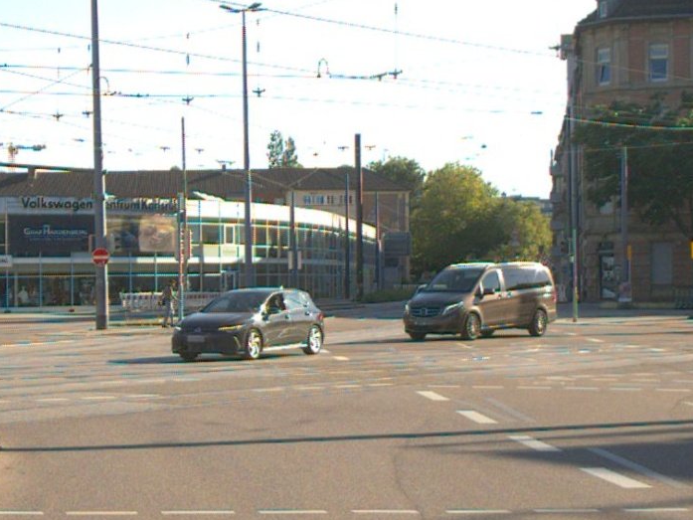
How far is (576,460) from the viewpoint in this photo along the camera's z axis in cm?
1557

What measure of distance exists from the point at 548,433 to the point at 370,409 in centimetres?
304

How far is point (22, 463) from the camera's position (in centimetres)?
1411

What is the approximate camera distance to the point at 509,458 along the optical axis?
15.7m

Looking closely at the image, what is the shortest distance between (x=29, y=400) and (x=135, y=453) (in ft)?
22.9

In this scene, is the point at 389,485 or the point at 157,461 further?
the point at 157,461

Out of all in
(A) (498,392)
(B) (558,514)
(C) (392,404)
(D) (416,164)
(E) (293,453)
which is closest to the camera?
(B) (558,514)

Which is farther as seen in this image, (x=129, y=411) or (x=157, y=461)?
(x=129, y=411)

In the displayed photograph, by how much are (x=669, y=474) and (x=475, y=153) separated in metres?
47.0

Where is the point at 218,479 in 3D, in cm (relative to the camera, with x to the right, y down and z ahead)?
(-108, 177, 1350)

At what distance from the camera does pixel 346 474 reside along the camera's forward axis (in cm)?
1409

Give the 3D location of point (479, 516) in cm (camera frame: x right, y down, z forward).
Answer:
(95, 175, 1163)

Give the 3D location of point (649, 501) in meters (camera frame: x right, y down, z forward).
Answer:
(2.30, 1.77, 12.60)

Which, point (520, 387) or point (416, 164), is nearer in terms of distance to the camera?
point (520, 387)

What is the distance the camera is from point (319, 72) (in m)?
31.5

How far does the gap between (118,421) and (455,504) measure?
7.42m

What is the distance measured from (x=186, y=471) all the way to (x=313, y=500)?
2.08 m

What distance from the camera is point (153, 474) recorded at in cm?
1367

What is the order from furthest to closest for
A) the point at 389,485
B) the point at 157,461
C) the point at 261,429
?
1. the point at 261,429
2. the point at 157,461
3. the point at 389,485

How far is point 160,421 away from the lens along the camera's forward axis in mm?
18683

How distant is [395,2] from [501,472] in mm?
19328

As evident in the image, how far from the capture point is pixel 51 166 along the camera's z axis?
183 ft

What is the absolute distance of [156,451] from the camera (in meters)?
15.6
